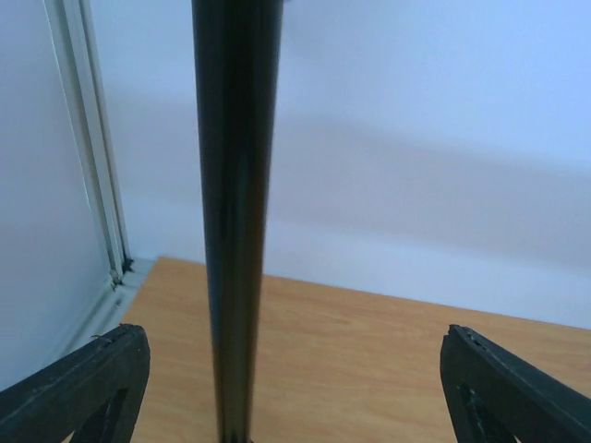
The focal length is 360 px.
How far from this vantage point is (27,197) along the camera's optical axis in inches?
14.48

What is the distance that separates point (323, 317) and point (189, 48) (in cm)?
39.3

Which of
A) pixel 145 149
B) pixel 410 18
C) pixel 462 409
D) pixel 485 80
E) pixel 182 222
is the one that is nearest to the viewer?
pixel 462 409

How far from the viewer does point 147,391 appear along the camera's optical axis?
0.407 metres

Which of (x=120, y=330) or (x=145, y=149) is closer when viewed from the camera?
(x=120, y=330)

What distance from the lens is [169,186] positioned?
50.6cm

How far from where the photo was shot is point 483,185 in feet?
1.507

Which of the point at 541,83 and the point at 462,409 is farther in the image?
the point at 541,83

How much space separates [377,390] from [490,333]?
22.6cm

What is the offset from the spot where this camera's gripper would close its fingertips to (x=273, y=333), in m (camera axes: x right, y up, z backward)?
(-0.026, -0.123, -0.399)

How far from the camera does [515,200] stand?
468mm

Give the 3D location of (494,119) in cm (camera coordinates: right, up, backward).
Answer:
(23.2, 11.4, -41.2)

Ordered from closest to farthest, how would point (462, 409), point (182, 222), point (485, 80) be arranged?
point (462, 409)
point (485, 80)
point (182, 222)

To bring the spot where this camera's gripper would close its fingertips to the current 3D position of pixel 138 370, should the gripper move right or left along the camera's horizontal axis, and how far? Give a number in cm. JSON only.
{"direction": "left", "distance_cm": 4.0}

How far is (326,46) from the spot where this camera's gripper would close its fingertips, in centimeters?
36.5

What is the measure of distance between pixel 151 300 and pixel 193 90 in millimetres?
291

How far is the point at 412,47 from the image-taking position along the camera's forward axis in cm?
37.8

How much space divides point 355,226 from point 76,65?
39.6 cm

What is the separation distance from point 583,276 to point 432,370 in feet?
0.890

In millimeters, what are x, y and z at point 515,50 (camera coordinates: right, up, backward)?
(231, 174, -370)

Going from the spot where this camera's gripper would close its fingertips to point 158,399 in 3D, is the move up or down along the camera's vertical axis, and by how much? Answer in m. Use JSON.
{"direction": "down", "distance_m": 0.169}

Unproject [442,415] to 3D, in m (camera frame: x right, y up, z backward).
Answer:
(0.181, -0.238, -0.432)

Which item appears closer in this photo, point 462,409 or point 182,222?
point 462,409

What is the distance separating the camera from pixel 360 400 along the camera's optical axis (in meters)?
0.435

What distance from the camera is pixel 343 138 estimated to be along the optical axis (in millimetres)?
443

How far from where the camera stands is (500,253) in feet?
1.695

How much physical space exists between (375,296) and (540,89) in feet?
1.158
